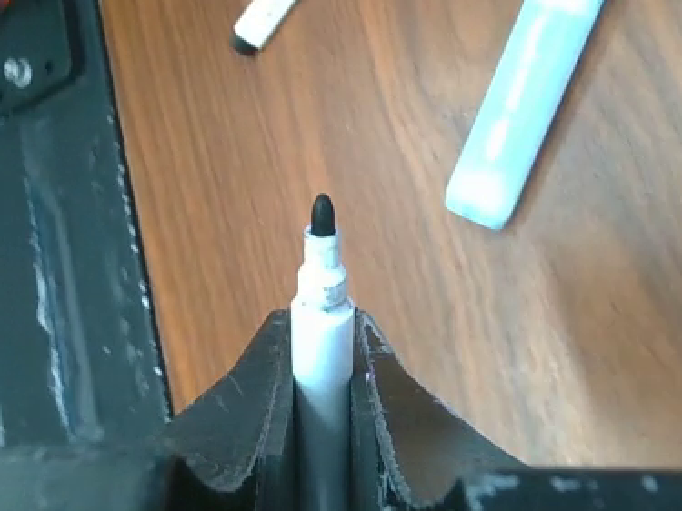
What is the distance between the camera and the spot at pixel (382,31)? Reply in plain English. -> Approximately 26.9 centimeters.
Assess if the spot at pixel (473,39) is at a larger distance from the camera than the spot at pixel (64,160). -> No
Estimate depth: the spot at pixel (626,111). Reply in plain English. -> About 22.6 centimeters from the camera.
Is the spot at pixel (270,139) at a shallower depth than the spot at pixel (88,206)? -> Yes
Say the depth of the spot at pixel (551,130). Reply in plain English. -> Close to 23.8 centimeters.
